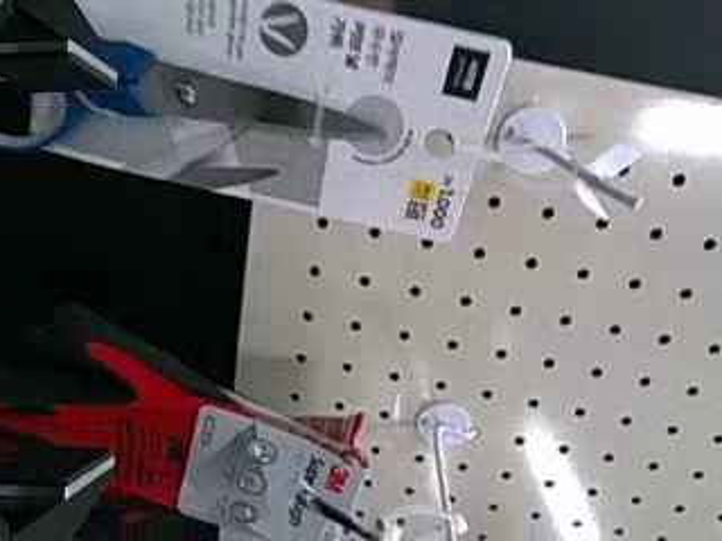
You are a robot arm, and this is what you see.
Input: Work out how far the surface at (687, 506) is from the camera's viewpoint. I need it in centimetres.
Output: 32.9 cm
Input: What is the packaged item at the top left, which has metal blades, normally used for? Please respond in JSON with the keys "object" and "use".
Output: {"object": "scissors", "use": "cutting materials such as paper or fabric"}
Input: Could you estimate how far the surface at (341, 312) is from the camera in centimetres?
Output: 29.1 cm
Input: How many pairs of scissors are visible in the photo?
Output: There is one pair of scissors visible.
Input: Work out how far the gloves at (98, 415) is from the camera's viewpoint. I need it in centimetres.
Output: 24.4 cm
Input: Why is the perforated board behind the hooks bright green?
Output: It is not green; it is off-white.
